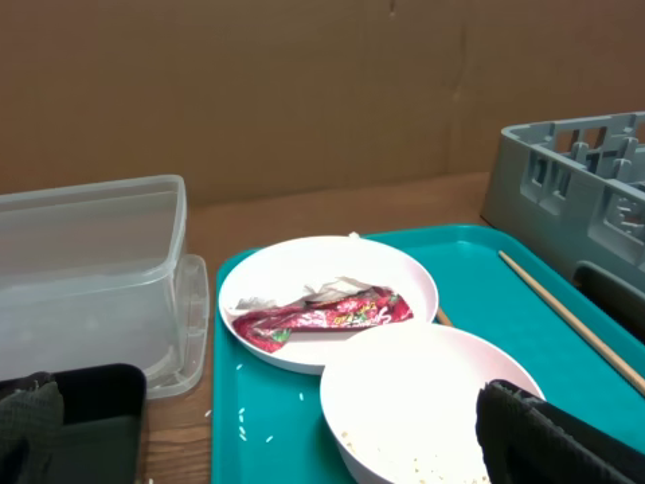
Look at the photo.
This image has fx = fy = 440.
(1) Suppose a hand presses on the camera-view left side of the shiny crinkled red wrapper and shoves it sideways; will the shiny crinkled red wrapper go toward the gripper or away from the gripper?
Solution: Away from the gripper.
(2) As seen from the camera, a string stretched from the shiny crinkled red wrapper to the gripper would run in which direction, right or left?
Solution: Left.
